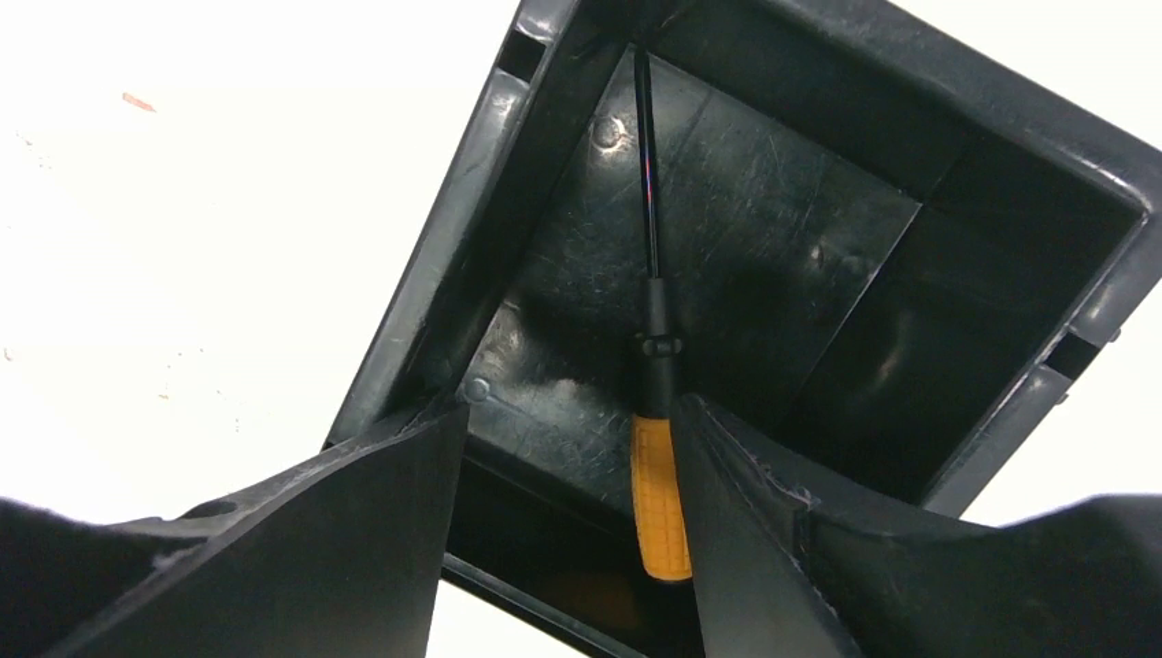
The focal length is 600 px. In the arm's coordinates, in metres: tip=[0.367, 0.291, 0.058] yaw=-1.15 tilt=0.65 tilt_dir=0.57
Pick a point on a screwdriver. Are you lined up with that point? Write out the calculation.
Screwdriver: at (651, 444)
Spot straight below the gripper: (581, 355)
Error right in the image ~ 0.022 m
Error up in the image ~ -0.021 m
Image right, in the arm's axes = (cos(yaw), sin(yaw)) = (cos(-1.15), sin(-1.15)) = (0.408, -0.913)
Image up, in the arm's axes = (-sin(yaw), cos(yaw)) = (0.913, 0.408)
Move = error right * image right + error up * image up = 0.022 * (0.408, -0.913) + (-0.021) * (0.913, 0.408) = (-0.010, -0.029) m
Target = tip + move = (0.367, 0.291) + (-0.010, -0.029) = (0.357, 0.262) m
Length of the move = sqrt((-0.010)**2 + (-0.029)**2) = 0.031 m
Lined up (within 0.02 m)? 0.031 >= 0.02, so no
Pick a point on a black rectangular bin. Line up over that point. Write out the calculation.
Black rectangular bin: at (913, 240)
Spot straight below the gripper: (581, 355)
Error right in the image ~ 0.093 m
Error up in the image ~ 0.038 m
Image right, in the arm's axes = (cos(yaw), sin(yaw)) = (cos(-1.15), sin(-1.15)) = (0.408, -0.913)
Image up, in the arm's axes = (-sin(yaw), cos(yaw)) = (0.913, 0.408)
Move = error right * image right + error up * image up = 0.093 * (0.408, -0.913) + 0.038 * (0.913, 0.408) = (0.073, -0.069) m
Target = tip + move = (0.367, 0.291) + (0.073, -0.069) = (0.440, 0.222) m
Length of the move = sqrt(0.073**2 + (-0.069)**2) = 0.100 m
Lined up already (within 0.02 m)? 0.100 >= 0.02, so no
